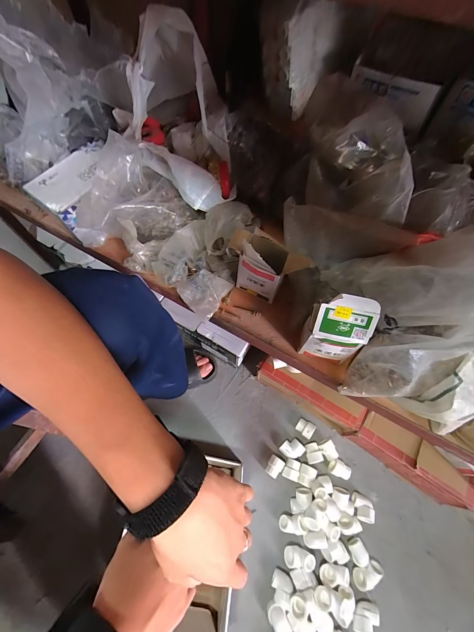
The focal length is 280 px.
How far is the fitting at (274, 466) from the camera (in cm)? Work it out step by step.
Endpoints: (280, 458), (268, 475)
Actual size ≈ 4.6 cm
Size in the image = √((280 - 268)² + (475 - 458)²) = 21 px
Depth = focal length × actual size / size in the image = 280 × 4.6 / 21 = 61.3 cm
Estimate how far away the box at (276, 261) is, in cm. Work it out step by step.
Endpoints: (237, 229), (303, 269)
Actual size ≈ 12.2 cm
Size in the image = √((303 - 237)² + (269 - 229)²) = 77 px
Depth = focal length × actual size / size in the image = 280 × 12.2 / 77 = 44.4 cm
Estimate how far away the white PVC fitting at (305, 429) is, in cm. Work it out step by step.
Endpoints: (297, 422), (313, 434)
Actual size ≈ 4.7 cm
Size in the image = √((313 - 297)² + (434 - 422)²) = 20 px
Depth = focal length × actual size / size in the image = 280 × 4.7 / 20 = 65.8 cm
